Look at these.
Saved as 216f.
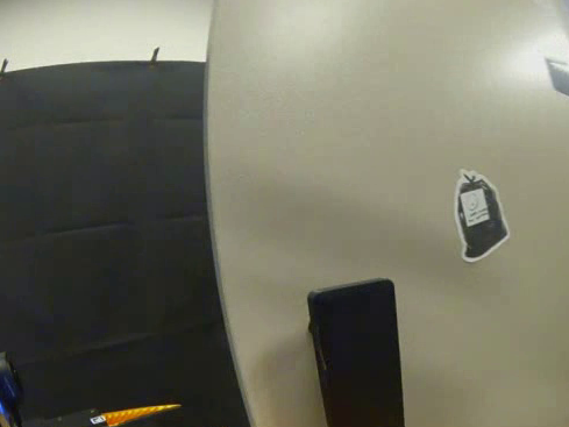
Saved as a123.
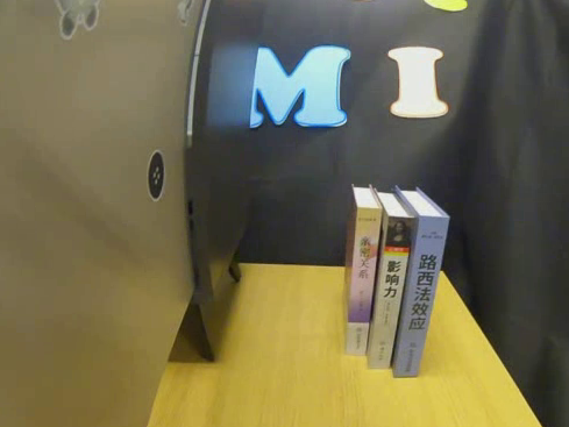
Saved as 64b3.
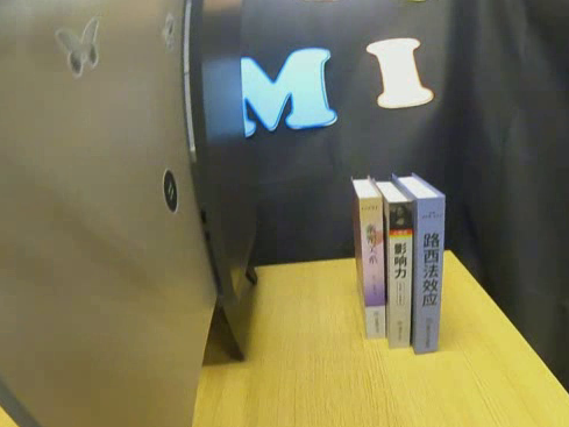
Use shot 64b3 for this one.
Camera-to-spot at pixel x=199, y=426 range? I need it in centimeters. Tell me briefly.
About 38.2 cm from the camera.
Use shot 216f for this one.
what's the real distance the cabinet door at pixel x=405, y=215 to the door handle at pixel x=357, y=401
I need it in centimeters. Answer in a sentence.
My estimate is 7.6 cm.
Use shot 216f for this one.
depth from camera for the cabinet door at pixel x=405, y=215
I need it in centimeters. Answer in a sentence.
The camera is 13.1 cm from the cabinet door at pixel x=405, y=215.
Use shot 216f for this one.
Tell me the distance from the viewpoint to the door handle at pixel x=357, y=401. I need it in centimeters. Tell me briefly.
Maybe 9.6 cm.
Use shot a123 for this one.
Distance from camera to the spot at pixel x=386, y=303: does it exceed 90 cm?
no
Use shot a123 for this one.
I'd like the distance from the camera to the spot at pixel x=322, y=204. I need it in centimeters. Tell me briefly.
Depth: 88.9 cm.
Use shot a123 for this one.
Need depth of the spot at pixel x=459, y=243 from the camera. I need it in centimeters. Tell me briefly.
Close to 90.6 cm.
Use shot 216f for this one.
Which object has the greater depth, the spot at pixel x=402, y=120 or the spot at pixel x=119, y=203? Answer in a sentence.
The spot at pixel x=119, y=203 is further.
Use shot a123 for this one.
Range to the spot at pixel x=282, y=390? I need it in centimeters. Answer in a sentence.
That's 41.1 cm.
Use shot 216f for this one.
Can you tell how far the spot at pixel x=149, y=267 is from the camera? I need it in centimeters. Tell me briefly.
About 79.6 cm.
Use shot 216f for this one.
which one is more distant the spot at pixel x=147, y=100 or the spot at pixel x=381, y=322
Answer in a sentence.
The spot at pixel x=147, y=100 is more distant.
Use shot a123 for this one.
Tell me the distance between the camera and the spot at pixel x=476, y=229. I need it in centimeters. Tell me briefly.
Depth: 86.2 cm.
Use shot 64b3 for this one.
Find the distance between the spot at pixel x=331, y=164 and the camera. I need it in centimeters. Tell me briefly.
Roughly 92.3 cm.
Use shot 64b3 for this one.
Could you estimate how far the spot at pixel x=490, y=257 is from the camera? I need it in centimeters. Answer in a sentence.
That's 84.5 cm.
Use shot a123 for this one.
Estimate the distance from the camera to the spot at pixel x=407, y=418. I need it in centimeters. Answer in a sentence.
It's roughly 34.9 cm from the lens.
